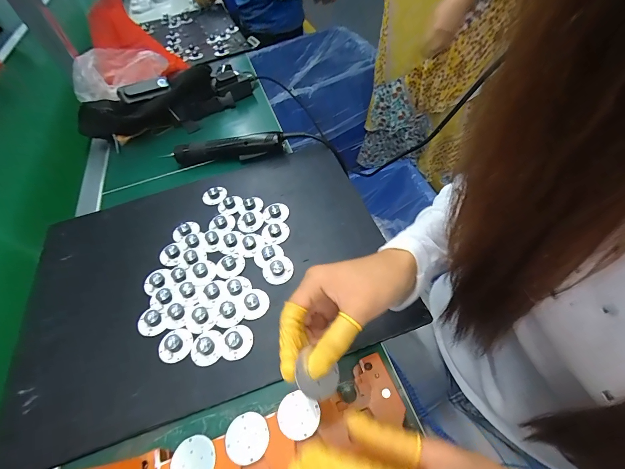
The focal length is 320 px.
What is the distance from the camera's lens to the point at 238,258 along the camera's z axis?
437mm

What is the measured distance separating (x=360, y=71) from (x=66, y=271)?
97.8 cm

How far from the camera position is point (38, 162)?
92.7 cm

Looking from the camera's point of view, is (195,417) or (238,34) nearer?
(195,417)

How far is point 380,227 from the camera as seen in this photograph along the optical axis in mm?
1179

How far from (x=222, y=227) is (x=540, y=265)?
38.8 centimetres

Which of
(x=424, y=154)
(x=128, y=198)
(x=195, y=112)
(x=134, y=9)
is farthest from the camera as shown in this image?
(x=134, y=9)

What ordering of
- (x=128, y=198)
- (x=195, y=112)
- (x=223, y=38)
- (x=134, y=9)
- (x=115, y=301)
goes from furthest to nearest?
(x=134, y=9) > (x=223, y=38) > (x=195, y=112) > (x=128, y=198) > (x=115, y=301)

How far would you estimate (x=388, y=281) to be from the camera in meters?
0.26

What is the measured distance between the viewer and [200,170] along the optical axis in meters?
0.58

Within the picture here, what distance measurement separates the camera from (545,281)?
9.36 inches

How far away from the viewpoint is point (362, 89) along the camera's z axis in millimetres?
1070

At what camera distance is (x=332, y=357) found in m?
0.24

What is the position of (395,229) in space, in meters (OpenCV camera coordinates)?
(0.305, -0.019, 1.159)

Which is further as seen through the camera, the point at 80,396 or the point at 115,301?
the point at 115,301

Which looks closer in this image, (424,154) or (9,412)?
(9,412)

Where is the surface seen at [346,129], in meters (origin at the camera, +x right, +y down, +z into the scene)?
(0.123, -0.378, 1.140)

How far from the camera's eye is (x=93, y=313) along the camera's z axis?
417mm

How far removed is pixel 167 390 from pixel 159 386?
0.037 ft

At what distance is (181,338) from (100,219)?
27.6cm

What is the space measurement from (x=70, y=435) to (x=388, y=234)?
1.02 m

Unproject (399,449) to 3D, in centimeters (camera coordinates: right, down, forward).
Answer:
(5.7, 14.0, 20.6)

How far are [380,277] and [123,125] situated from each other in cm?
61.4
